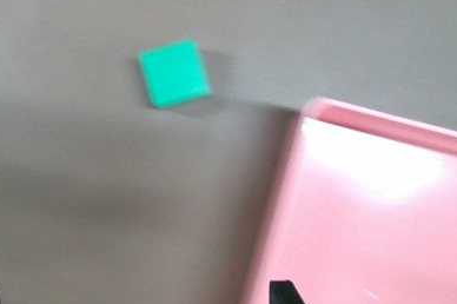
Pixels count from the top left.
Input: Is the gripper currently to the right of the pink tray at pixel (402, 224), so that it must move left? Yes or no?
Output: No.
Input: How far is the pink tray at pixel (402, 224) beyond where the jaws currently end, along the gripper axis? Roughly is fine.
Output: I'd say 25 centimetres.
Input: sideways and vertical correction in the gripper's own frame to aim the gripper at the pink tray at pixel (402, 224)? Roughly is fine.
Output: Move 23 centimetres right and 6 centimetres down.
